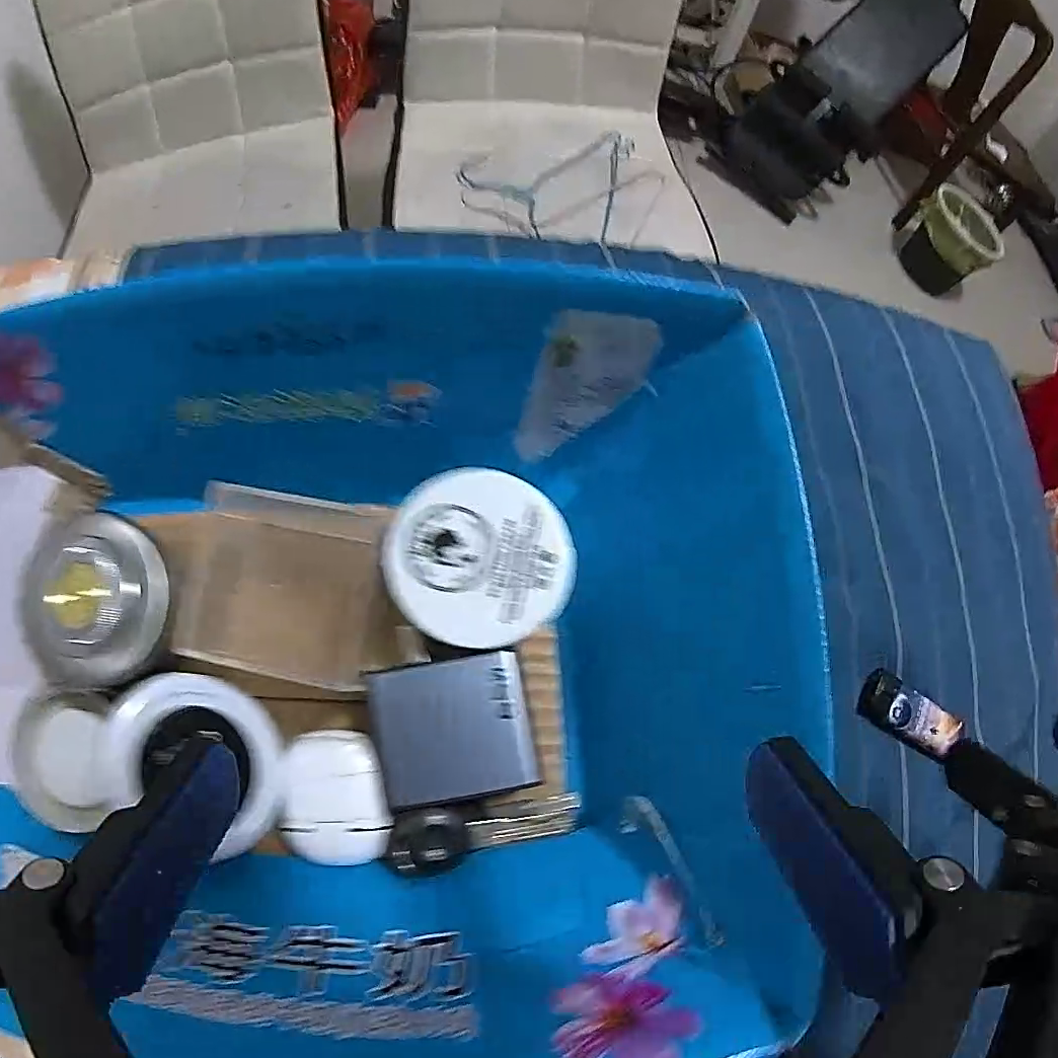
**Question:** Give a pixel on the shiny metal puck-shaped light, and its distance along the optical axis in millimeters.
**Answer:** (94, 589), 195 mm

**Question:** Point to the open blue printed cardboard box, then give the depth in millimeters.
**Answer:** (698, 518), 203 mm

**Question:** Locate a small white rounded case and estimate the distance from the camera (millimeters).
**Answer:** (338, 798), 221 mm

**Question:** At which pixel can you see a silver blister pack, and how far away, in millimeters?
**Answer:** no silver blister pack in this image

